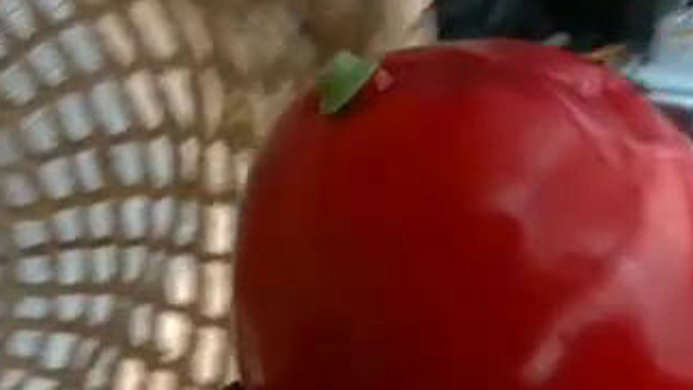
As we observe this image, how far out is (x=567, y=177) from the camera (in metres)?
0.067

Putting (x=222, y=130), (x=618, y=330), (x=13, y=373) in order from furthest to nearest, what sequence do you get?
(x=13, y=373), (x=222, y=130), (x=618, y=330)

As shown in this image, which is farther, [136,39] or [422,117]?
[136,39]

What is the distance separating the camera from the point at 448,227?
2.60 inches

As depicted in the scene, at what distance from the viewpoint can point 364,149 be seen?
0.233ft

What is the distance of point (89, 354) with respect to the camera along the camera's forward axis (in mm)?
319

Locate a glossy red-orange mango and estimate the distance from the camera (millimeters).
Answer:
[498, 313], 65 millimeters

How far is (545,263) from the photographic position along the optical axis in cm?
6.5

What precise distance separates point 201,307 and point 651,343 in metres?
0.237

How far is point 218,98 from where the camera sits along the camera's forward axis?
0.843 feet

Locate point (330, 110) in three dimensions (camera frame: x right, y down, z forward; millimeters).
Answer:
(-1, -9, 76)

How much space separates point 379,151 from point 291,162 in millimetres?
11

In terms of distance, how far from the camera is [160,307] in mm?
303

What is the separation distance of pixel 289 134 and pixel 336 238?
15 mm

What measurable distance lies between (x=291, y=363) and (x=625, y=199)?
3.8 cm

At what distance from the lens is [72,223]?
33.3 centimetres

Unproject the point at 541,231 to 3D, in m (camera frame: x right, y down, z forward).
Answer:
(0.019, 0.004, 0.065)

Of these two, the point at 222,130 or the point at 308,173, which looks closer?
the point at 308,173
